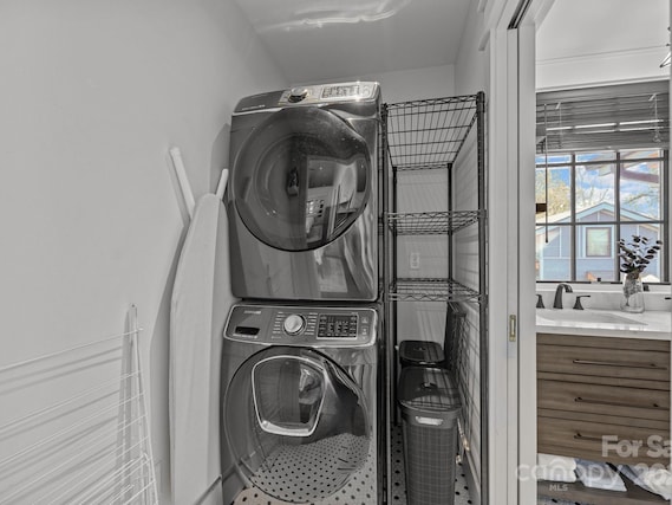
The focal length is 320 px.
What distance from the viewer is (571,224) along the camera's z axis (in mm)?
2378

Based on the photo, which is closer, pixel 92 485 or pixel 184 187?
pixel 92 485

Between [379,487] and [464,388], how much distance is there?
76 cm

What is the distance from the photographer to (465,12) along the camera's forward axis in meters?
1.73

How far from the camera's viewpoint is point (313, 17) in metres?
1.78

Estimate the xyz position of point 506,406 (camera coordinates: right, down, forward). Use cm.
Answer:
(71, 64, 131)

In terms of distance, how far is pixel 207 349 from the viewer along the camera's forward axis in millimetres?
1350

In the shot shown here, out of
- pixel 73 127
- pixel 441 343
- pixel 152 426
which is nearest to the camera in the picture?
pixel 73 127

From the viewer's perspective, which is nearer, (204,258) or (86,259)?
(86,259)

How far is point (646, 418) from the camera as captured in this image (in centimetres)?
165

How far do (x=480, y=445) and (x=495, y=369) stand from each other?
0.39 meters

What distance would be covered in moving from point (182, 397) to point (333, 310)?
0.67 meters

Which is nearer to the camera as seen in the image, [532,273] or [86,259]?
[86,259]

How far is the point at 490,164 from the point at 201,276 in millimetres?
1292

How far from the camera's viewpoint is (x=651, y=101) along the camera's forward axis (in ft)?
6.02

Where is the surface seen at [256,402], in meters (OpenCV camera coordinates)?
(-0.34, 0.65, 1.41)

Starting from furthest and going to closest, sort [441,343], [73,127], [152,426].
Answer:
[441,343] → [152,426] → [73,127]

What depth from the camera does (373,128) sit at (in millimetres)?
1399

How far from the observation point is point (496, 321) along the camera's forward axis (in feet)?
4.41

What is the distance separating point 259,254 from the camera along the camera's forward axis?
1.53 m

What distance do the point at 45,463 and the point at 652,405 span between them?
256 centimetres

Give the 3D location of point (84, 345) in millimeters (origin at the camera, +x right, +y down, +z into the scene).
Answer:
(-708, 264, 932)

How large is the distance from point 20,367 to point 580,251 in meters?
3.02
